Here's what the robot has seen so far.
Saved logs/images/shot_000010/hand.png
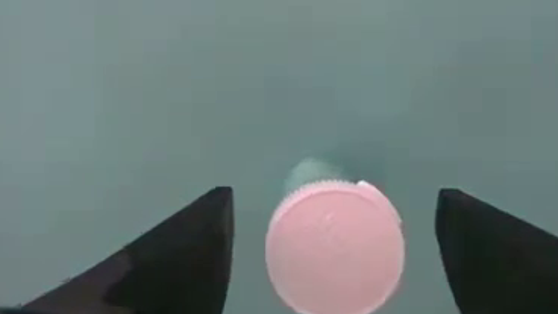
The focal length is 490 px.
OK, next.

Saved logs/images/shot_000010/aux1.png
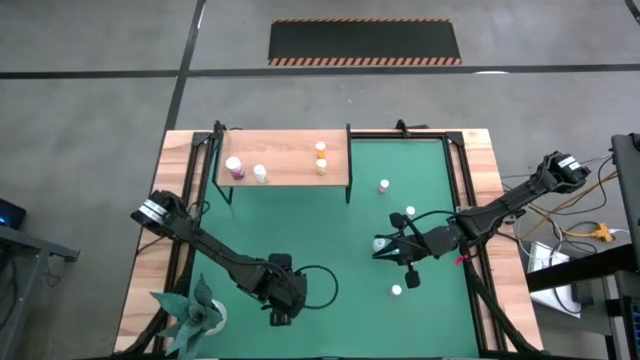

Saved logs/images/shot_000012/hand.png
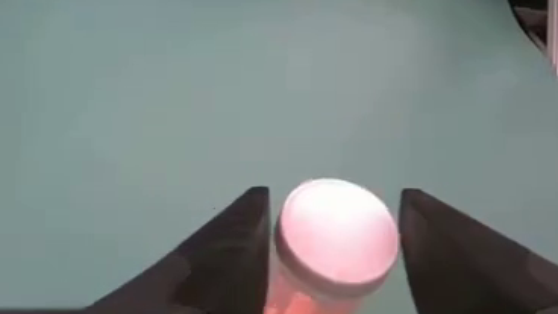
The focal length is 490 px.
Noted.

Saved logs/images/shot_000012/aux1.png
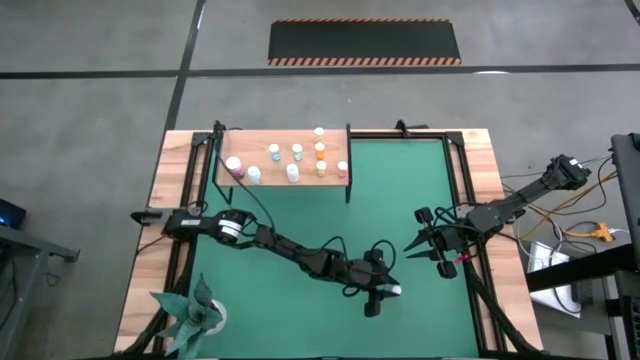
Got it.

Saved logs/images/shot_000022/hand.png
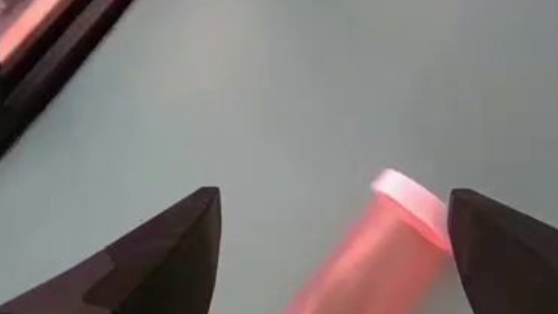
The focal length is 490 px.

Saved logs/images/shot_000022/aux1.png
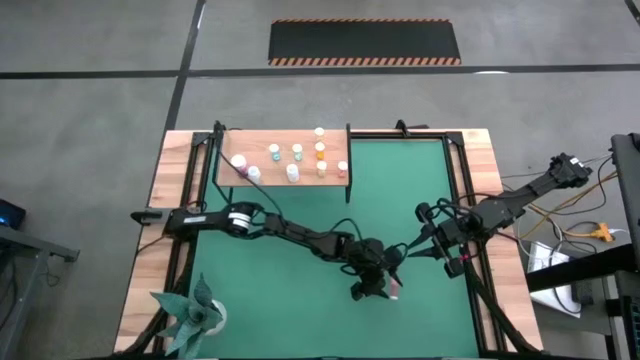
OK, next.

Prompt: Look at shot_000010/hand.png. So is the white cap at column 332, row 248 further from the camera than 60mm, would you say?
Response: yes

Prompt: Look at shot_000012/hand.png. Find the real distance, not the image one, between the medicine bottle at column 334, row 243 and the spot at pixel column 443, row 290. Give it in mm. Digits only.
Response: 25

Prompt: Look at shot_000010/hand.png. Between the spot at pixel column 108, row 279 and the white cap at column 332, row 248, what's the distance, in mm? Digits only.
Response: 53

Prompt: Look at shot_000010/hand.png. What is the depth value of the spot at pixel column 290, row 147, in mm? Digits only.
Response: 167

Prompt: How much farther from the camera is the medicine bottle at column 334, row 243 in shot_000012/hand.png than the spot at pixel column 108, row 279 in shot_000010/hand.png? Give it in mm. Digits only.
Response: 35

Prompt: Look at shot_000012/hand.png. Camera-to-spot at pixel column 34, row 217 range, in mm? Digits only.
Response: 161

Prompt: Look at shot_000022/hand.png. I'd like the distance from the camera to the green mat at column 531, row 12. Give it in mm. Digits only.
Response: 157

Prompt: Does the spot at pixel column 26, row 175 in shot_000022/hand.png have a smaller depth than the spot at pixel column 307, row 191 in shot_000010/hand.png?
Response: no

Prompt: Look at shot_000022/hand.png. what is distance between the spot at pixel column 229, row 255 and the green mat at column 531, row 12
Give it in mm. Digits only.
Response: 129

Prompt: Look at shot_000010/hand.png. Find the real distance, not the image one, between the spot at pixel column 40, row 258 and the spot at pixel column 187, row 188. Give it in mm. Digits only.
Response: 55

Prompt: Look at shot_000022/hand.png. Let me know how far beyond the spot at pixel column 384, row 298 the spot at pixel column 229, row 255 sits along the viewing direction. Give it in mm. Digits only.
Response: 38

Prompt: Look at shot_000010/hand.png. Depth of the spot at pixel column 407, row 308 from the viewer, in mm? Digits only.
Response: 176

